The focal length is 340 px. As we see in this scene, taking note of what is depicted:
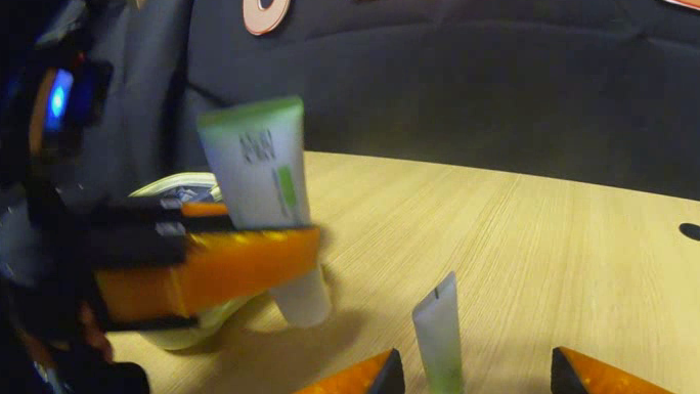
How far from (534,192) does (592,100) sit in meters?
0.196

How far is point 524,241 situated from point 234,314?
0.358 metres

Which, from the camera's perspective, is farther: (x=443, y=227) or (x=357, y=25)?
(x=357, y=25)

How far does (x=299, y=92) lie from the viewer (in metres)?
0.749

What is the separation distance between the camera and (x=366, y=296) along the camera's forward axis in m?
0.325

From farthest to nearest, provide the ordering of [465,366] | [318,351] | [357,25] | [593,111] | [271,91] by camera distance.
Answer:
[271,91] → [357,25] → [593,111] → [318,351] → [465,366]

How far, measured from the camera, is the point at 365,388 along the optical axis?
11.2cm

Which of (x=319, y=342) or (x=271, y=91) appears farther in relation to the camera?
(x=271, y=91)

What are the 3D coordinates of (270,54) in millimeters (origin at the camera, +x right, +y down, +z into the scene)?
(-232, -393, 745)

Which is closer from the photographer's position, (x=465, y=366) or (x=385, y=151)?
(x=465, y=366)

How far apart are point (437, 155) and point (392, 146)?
10.3cm

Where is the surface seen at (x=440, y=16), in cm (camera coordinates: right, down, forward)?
(11.8, -34.2, 45.8)

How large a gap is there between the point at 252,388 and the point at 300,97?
68.2 centimetres

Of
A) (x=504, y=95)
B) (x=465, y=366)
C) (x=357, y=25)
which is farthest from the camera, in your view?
(x=357, y=25)

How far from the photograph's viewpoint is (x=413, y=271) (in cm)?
34.7

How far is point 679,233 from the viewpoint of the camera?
270 millimetres

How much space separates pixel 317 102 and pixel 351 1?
0.270 meters

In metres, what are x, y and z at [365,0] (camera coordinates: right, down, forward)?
(-0.011, -0.417, 0.524)

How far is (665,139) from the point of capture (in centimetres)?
31.9

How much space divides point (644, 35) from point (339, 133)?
63.6 centimetres

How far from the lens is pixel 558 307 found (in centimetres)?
24.2

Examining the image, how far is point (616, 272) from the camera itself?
0.256 m

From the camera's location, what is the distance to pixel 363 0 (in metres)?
0.526
